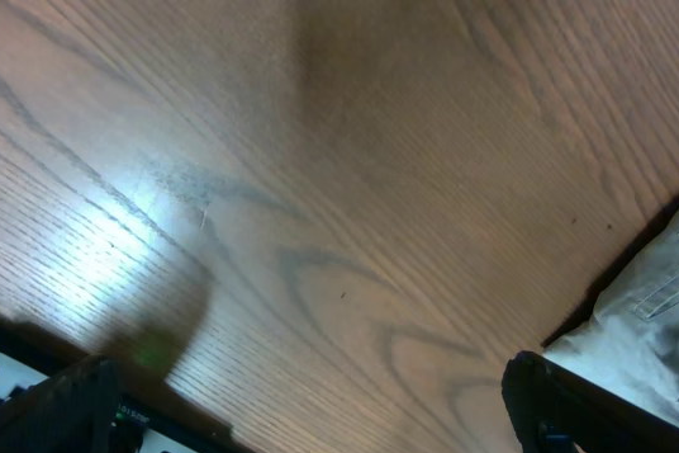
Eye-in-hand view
Prompt: Is the cloth @ 637,349 inside 20 centimeters of the manipulator's finger tips?
Response: no

